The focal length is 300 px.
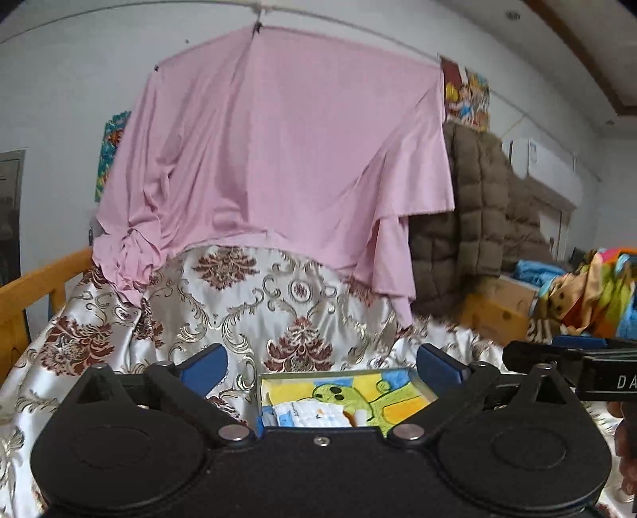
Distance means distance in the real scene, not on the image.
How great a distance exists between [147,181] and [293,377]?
870mm

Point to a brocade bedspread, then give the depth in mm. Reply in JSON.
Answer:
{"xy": [255, 307], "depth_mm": 663}

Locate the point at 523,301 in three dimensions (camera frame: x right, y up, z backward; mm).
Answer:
(541, -69, -667)

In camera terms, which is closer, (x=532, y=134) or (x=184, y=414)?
(x=184, y=414)

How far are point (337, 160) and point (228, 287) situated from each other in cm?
69.5

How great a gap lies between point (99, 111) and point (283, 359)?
1.214 meters

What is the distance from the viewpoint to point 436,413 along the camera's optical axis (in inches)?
2.62

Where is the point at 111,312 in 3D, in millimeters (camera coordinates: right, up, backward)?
(-443, -78, -510)

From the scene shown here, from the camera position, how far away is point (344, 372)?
0.630 m

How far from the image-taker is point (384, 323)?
774mm

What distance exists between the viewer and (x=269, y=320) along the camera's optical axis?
657mm

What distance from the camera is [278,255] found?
81.7cm

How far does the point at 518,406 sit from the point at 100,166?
134.1 cm

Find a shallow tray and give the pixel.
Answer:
[423,385]

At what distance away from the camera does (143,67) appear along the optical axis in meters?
0.831

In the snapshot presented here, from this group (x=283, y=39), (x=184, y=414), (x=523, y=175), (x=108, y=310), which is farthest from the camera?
(x=523, y=175)

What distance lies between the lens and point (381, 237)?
0.897 m

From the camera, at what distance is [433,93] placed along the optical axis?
1.107m

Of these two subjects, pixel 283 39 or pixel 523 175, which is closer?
pixel 283 39
